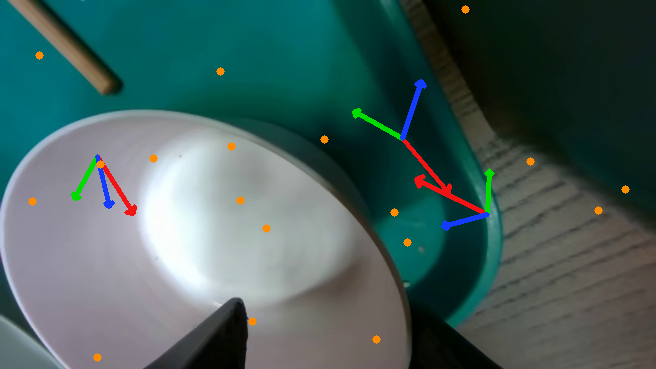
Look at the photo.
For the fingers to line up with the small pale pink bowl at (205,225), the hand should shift 4.6 centimeters to the left.
